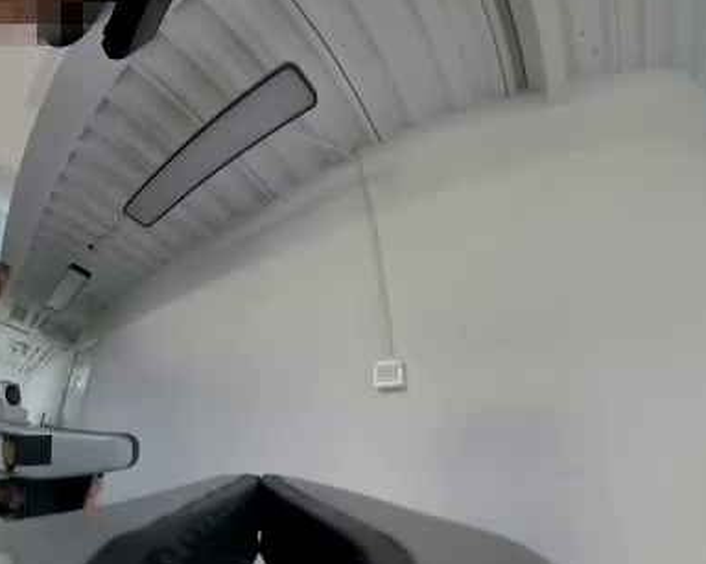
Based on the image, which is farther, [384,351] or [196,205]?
[196,205]

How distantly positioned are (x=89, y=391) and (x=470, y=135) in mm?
3616

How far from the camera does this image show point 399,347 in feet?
3.05

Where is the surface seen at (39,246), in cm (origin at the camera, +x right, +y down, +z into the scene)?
(-289.8, -54.1, 162.4)

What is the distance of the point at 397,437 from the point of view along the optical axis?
76.6cm

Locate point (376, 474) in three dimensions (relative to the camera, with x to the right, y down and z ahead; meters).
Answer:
(0.102, 0.552, 0.720)

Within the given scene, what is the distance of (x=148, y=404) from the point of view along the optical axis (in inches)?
50.99

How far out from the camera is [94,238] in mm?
1766

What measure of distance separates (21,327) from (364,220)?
4.97m

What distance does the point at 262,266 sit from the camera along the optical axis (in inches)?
58.38

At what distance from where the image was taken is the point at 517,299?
86.4cm

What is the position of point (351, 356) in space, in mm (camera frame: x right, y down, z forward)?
(0, 260, 977)

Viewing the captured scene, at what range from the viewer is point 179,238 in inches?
78.17

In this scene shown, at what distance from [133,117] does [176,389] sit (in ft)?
5.31

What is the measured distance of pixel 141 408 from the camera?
4.303 feet

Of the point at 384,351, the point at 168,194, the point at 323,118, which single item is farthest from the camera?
the point at 323,118

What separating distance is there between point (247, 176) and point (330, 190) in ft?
1.84

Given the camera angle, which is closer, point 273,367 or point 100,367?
point 273,367

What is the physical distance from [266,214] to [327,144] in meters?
0.56

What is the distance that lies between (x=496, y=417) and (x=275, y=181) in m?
1.68

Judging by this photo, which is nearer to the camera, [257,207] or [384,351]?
[384,351]

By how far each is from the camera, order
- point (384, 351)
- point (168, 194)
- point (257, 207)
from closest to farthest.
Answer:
1. point (384, 351)
2. point (168, 194)
3. point (257, 207)

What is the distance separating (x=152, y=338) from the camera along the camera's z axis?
1659mm
